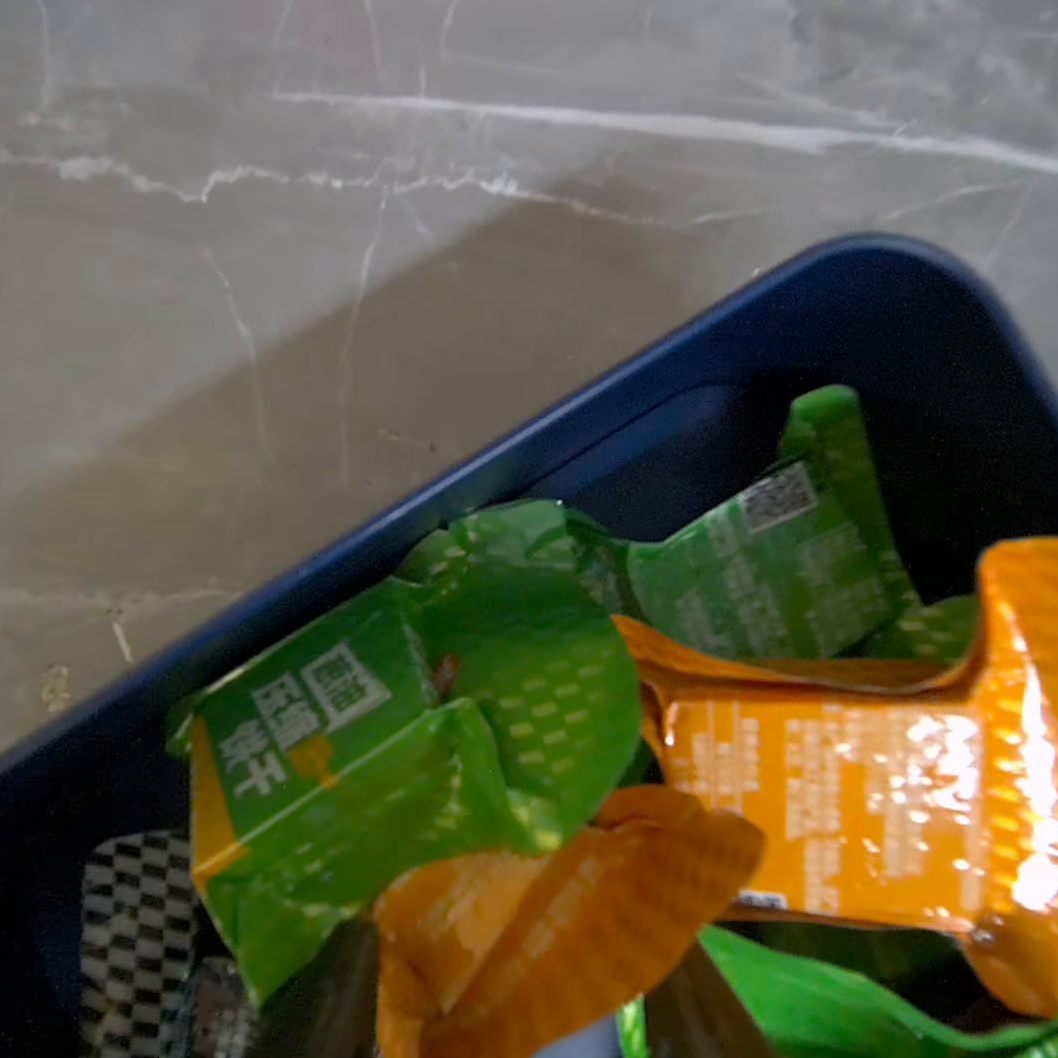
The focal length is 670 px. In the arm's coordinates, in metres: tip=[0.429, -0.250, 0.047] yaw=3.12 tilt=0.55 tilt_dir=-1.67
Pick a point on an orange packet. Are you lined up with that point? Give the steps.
Orange packet: at (576, 884)
Spot straight below the gripper: (500, 962)
Gap right in the picture ≈ 0.009 m
Gap up in the picture ≈ 0.012 m
Picture right, in the arm's axes = (cos(yaw), sin(yaw)) = (cos(3.12), sin(3.12)) = (-1.000, 0.022)
Picture up, in the arm's axes = (-sin(yaw), cos(yaw)) = (-0.022, -1.000)
Move = gap right × picture right + gap up × picture up = 0.009 × (-1.000, 0.022) + 0.012 × (-0.022, -1.000) = (-0.009, -0.012) m
Goal = tip + move = (0.429, -0.250) + (-0.009, -0.012) = (0.420, -0.262) m
Length of the move = √((-0.009)² + (-0.012)²) = 0.015 m
Lined up (within 0.02 m)? 0.015 < 0.02, so yes
